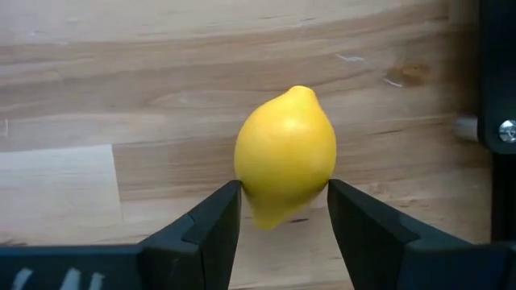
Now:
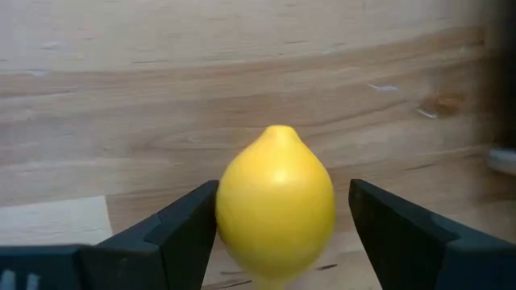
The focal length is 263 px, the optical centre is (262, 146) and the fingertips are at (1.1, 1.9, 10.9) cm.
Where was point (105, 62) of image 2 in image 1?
[115, 34]
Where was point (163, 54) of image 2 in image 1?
[161, 27]
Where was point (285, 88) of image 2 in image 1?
[262, 57]
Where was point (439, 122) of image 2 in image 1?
[405, 90]
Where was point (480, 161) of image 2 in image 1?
[446, 129]
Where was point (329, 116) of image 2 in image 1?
[300, 82]
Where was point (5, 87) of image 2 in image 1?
[38, 54]
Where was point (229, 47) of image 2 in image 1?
[214, 21]
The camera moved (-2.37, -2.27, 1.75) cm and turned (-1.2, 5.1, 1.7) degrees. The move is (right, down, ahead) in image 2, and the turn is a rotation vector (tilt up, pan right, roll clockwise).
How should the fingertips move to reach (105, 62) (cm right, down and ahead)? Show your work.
Match in image 1: (115, 34)
Lens distortion: small
Corrected for the turn = (115, 34) rotated by (1.2, -5.1, -1.7) degrees = (77, 26)
Parallax in y = 26 - 62 = -36 px
Pixels from centre = 26 - 146 = -120 px
Depth = (focal length · move down - pixels from centre · move ahead) / parallax = (263 · (-2.27) - (-120) · 1.75) / (-36) = (-597.01 - (-210)) / (-36) = -387.01 / (-36) = 10.8 cm
Right of the camera = (x - centre x) · depth / focal length = (105 - 262) · 10.8 / 263 = -6.4 cm
Down from the camera = (y - centre y) · depth / focal length = (62 - 146) · 10.8 / 263 = -3.4 cm
From the fingertips = (right, down, depth) - fingertips = (-6.4, -3.4, 10.8) - (1.1, 1.9, 10.9) = (-7.5, -5.3, -0.1) cm
Would closing now pinch that exact spot? no
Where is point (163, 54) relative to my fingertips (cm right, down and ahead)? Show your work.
Match in image 1: (161, 27)
Lens distortion: small
Corrected for the turn = (161, 27) rotated by (1.2, -5.1, -1.7) degrees = (128, 19)
Parallax in x = 128 - 163 = -35 px
Pixels from centre = 128 - 262 = -134 px
Depth = (focal length · move right - pixels from centre · move ahead) / parallax = (263 · (-2.37) - (-134) · 1.75) / (-35) = (-623.31 - (-234.5)) / (-35) = -388.81 / (-35) = 11.1 cm
Right of the camera = (x - centre x) · depth / focal length = (163 - 262) · 11.1 / 263 = -4.2 cm
Down from the camera = (y - centre y) · depth / focal length = (54 - 146) · 11.1 / 263 = -3.9 cm
From the fingertips = (right, down, depth) - fingertips = (-4.2, -3.9, 11.1) - (1.1, 1.9, 10.9) = (-5.3, -5.8, 0.2) cm
Would closing now pinch that exact spot? no
